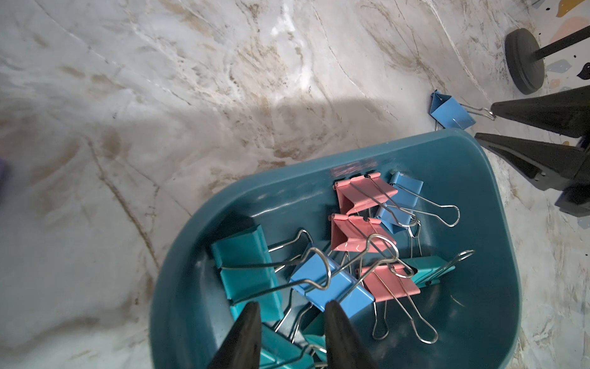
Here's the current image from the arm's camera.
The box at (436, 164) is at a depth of 186 millimetres.
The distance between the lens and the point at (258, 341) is 86 millimetres.
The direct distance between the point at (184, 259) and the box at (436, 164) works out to 201 millimetres.
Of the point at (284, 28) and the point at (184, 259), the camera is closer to the point at (184, 259).
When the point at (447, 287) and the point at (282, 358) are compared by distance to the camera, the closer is the point at (282, 358).
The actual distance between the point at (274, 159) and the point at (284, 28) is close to 109 millimetres.
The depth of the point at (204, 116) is 145 millimetres.
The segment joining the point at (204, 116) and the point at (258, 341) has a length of 128 millimetres.
